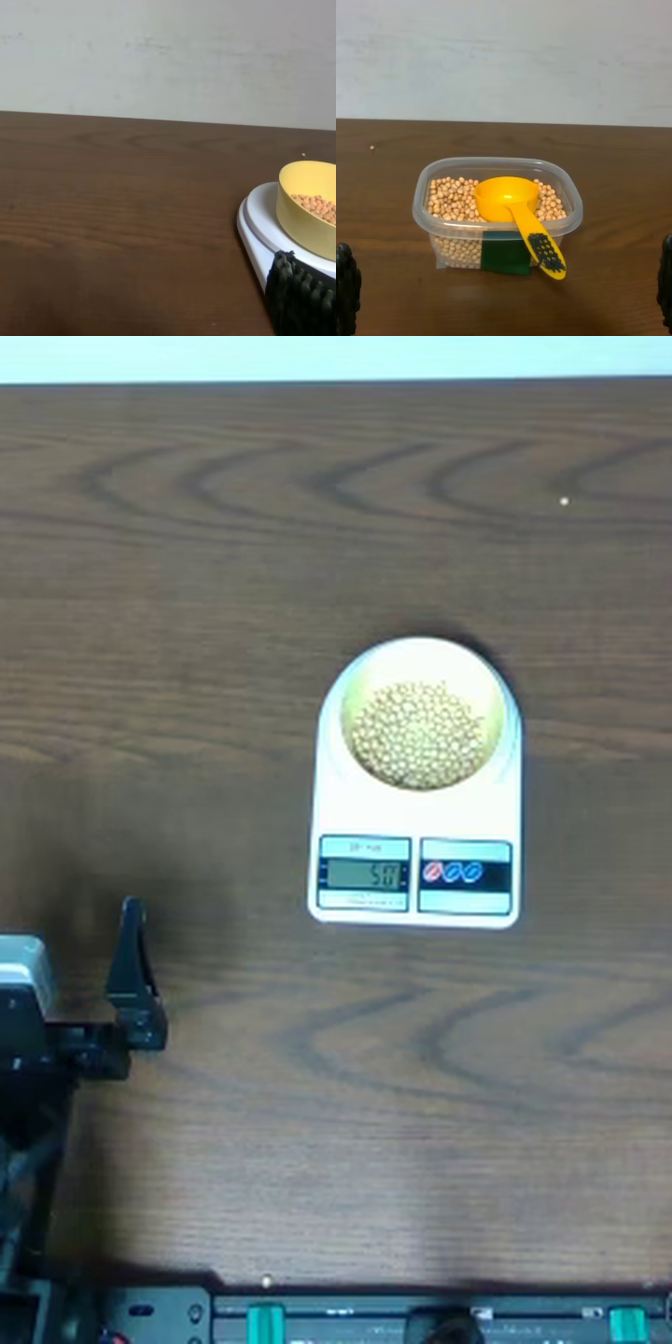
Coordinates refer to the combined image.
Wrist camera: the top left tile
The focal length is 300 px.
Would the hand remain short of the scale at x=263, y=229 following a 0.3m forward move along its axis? no
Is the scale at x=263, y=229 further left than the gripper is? no
